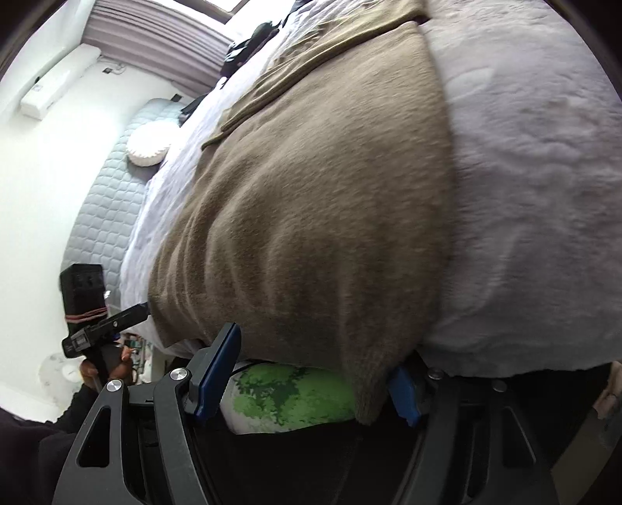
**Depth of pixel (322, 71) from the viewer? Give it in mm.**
It's 189 mm away.

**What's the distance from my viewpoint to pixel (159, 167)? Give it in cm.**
123.9 cm, roughly.

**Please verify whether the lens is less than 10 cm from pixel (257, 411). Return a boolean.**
False

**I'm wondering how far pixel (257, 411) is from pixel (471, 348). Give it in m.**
About 0.235 m apart.

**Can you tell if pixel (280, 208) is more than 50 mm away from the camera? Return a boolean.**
True

